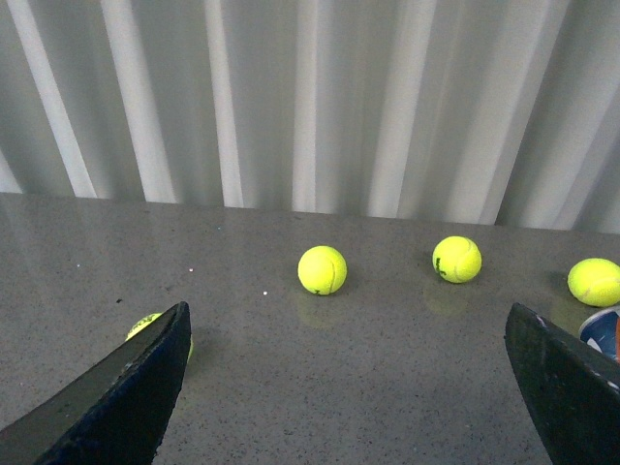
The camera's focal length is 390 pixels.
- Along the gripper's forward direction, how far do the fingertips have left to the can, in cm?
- approximately 21.3 cm
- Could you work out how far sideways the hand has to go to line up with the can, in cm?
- right: 28.7 cm
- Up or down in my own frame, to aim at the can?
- down
